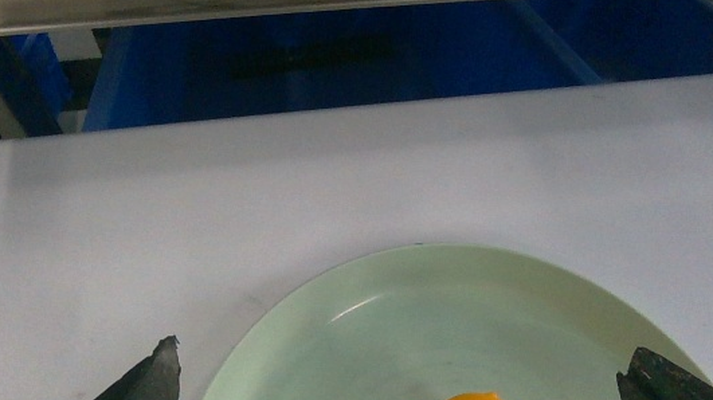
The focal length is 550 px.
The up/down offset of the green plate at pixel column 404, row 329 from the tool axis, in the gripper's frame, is 6 centimetres down.
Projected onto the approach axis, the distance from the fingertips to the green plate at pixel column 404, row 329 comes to 9 centimetres.
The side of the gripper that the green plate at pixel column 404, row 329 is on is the right.
